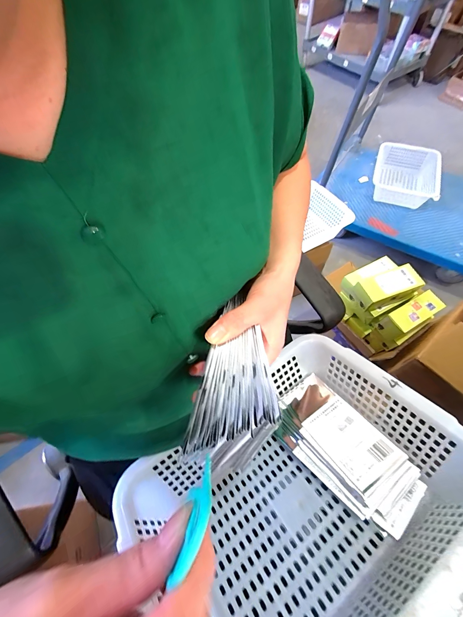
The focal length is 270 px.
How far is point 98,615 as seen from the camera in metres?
0.10

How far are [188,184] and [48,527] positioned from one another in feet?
1.62

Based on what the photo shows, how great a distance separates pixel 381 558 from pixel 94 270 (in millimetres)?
408

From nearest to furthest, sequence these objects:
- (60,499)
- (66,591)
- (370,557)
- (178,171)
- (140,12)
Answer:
(66,591), (140,12), (178,171), (370,557), (60,499)

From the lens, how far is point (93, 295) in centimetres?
17.4

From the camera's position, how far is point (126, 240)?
0.555 feet

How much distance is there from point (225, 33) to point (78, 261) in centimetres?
16.5

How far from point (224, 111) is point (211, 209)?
0.06 m

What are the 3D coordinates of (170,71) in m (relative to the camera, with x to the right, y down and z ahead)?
(-0.035, -0.134, 0.155)

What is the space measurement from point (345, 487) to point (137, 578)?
30.0 cm

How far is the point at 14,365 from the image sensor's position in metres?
0.18

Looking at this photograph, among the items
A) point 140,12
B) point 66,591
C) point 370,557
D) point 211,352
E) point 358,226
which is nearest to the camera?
point 66,591

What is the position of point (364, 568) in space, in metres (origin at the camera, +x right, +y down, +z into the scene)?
(0.145, 0.284, 0.298)

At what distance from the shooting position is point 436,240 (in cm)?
123.5

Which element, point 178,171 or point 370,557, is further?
point 370,557

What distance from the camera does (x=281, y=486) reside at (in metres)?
0.37

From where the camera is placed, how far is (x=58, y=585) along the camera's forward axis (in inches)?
4.33

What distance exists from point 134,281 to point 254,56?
17.3 centimetres

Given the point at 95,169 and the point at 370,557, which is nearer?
the point at 95,169

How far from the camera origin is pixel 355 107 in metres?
1.02

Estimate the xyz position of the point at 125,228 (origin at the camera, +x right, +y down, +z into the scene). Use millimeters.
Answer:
(-64, -49, 166)

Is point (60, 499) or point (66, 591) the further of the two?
point (60, 499)

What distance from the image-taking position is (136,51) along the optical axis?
13.9 cm
